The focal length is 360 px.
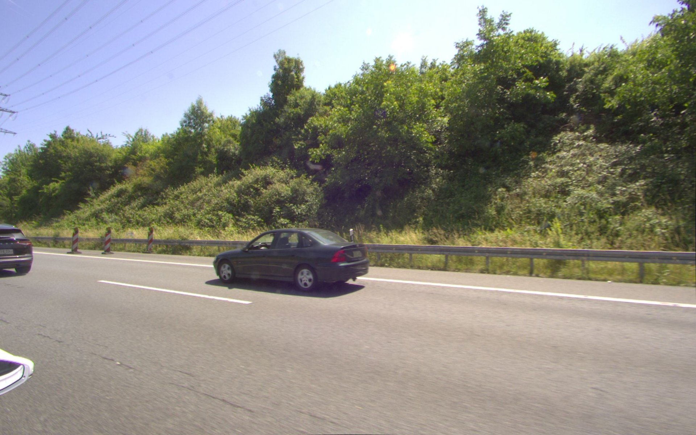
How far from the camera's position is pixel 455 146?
18677mm

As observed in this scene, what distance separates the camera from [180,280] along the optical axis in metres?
9.81

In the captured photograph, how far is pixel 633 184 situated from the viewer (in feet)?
45.4

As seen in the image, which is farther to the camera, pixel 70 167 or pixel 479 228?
pixel 70 167

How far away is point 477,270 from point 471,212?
480 cm

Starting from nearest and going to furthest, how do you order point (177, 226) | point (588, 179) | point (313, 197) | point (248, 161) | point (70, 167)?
point (588, 179) < point (313, 197) < point (177, 226) < point (248, 161) < point (70, 167)

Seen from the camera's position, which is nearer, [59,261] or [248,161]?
[59,261]

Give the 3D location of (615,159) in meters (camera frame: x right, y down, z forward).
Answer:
(11.22, -2.60, 14.95)

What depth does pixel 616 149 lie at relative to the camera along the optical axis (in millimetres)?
15379

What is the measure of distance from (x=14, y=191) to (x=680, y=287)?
68089mm

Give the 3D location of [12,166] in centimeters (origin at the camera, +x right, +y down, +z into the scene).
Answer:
(-5729, -937, 6063)

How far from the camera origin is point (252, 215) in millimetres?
22665

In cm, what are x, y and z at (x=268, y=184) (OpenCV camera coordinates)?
(-539, -258, 2408)

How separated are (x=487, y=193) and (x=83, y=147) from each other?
45335 mm

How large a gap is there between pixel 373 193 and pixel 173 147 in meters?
27.1

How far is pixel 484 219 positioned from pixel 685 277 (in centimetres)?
688

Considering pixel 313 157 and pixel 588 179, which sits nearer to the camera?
pixel 588 179

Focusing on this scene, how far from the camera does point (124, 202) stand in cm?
3352

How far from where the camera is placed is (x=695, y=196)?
1231cm

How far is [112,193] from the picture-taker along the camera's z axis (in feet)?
116

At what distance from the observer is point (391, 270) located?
39.6 ft

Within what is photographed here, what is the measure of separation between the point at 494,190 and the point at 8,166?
7902cm

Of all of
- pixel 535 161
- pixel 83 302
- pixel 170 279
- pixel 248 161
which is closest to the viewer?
pixel 83 302
